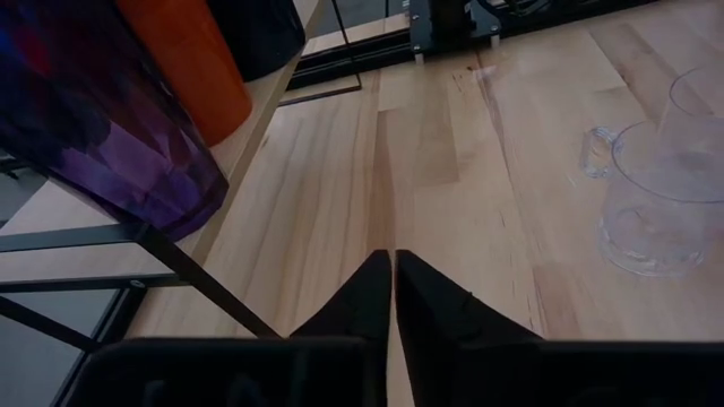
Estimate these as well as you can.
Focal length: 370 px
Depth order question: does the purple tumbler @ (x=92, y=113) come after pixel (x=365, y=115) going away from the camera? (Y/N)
N
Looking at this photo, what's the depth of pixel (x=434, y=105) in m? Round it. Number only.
0.47
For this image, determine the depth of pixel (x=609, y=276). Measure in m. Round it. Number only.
0.27
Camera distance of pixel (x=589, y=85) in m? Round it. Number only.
0.41
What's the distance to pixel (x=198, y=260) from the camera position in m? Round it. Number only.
0.20
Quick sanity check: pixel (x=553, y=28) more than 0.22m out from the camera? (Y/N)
Y
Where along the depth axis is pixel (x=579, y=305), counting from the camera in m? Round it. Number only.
0.26
